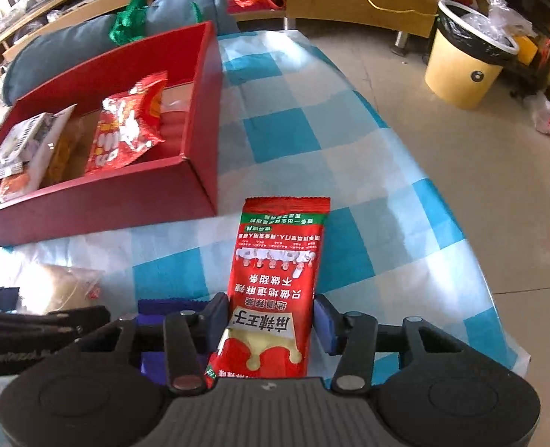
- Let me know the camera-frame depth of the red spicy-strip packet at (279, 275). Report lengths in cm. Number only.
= 14.0
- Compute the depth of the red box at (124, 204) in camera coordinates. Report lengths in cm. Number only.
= 16.9
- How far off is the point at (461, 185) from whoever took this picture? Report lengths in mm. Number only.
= 551
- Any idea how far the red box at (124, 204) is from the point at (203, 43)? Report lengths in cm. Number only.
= 14.8
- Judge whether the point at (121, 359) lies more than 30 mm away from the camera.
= yes
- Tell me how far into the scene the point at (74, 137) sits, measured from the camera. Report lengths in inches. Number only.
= 9.2
